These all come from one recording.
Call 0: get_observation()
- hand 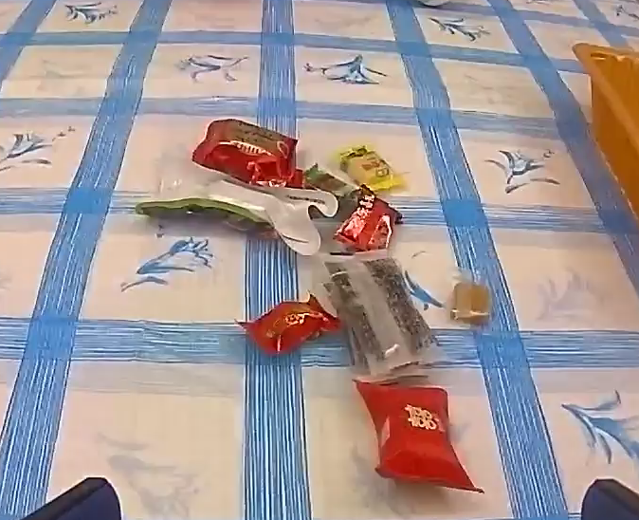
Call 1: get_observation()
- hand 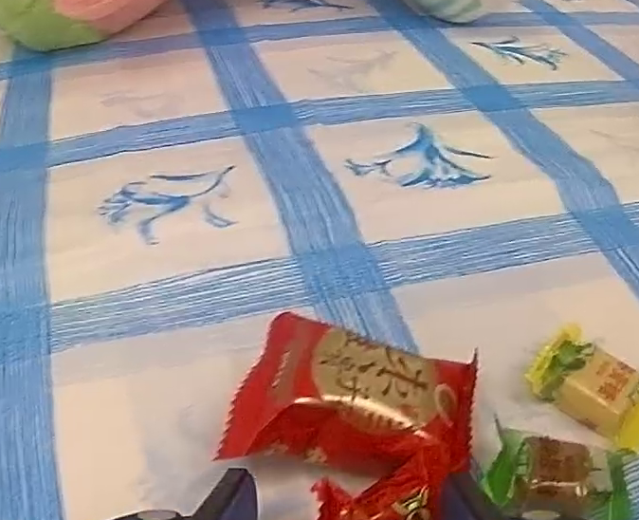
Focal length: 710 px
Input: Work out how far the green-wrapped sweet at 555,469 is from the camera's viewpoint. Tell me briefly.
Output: That's 17.5 centimetres.
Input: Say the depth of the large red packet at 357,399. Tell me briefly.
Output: The large red packet at 357,399 sits about 17.6 centimetres away.
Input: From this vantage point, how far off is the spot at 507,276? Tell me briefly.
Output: Close to 25.2 centimetres.
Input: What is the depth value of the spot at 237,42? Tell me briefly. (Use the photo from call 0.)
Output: 58.5 centimetres.
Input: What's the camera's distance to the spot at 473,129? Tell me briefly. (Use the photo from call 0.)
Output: The depth is 52.2 centimetres.
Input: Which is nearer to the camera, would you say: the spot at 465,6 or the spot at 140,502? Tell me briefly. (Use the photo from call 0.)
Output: The spot at 140,502 is in front.
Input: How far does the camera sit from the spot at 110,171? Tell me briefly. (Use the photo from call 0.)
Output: Roughly 44.9 centimetres from the viewpoint.
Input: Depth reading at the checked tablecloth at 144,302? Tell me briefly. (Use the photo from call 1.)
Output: Depth: 23.5 centimetres.
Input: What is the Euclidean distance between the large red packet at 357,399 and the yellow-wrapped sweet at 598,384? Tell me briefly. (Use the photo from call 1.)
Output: 8.0 centimetres or so.
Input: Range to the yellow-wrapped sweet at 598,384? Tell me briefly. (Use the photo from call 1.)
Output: I'd say 20.2 centimetres.
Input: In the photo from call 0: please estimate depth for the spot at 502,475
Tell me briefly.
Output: About 31.1 centimetres.
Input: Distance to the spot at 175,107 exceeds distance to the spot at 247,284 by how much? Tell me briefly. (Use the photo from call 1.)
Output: Depth difference is 9.4 centimetres.
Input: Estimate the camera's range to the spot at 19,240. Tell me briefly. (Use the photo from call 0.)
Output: 39.7 centimetres, roughly.
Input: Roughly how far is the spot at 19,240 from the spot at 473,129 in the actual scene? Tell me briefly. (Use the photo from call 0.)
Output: ~33.1 centimetres
